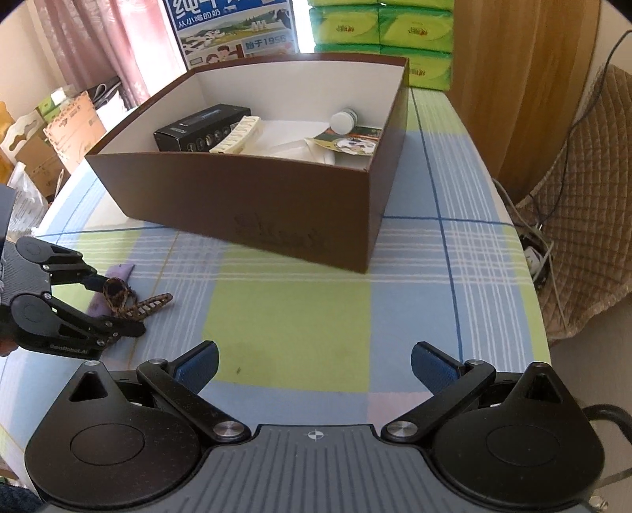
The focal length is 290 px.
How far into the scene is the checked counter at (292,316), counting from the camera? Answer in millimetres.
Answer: Maybe 256 mm.
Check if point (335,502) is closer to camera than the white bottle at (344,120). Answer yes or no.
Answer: yes
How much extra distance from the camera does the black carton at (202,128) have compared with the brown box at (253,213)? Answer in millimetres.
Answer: Approximately 99 mm.
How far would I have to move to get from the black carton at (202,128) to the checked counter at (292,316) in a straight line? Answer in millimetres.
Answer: It's about 284 mm.
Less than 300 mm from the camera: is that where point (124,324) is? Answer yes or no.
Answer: yes
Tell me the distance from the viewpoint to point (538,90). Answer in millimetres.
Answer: Estimated at 481 mm.
